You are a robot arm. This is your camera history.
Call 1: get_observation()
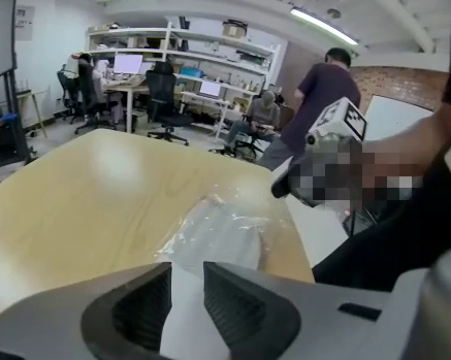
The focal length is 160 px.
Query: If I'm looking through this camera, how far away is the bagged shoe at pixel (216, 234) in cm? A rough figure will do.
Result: 24
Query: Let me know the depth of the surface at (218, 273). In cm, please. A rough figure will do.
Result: 9
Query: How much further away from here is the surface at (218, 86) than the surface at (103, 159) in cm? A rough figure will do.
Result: 226
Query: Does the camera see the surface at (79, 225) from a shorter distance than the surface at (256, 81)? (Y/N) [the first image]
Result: Y.
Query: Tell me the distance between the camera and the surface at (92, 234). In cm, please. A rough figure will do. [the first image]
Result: 15
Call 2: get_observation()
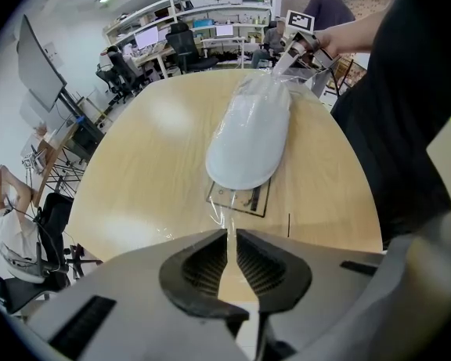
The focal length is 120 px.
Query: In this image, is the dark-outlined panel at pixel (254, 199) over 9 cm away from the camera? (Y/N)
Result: Y.
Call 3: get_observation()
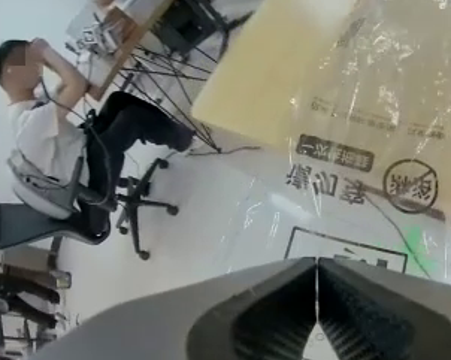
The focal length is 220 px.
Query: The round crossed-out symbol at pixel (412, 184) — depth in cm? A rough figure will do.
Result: 14
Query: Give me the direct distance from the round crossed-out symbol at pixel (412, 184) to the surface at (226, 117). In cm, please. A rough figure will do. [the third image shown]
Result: 24
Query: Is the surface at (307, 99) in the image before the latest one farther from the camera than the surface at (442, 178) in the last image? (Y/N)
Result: Y.
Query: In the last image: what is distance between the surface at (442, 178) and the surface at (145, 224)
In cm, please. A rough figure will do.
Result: 184
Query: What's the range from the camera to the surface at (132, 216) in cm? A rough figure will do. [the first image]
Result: 21
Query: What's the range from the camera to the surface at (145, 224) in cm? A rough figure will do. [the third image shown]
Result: 176
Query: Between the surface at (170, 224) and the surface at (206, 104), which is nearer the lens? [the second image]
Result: surface at (170, 224)
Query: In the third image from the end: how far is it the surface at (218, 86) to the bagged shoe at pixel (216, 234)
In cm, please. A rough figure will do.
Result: 290
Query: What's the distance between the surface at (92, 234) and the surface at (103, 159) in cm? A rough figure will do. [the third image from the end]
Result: 22
